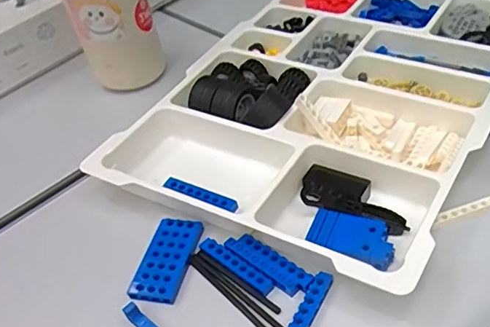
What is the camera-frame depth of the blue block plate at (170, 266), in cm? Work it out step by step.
Opposite edges: (182, 219), (148, 301)
True span parallel to the image plane: about 6.2 cm
Span in pixels = sqrt((182 - 148)^2 + (301 - 219)^2) = 89 px
Focal length: about 510 px
Depth = focal length * true span / span in pixels = 510 * 6.2 / 89 = 35.5 cm
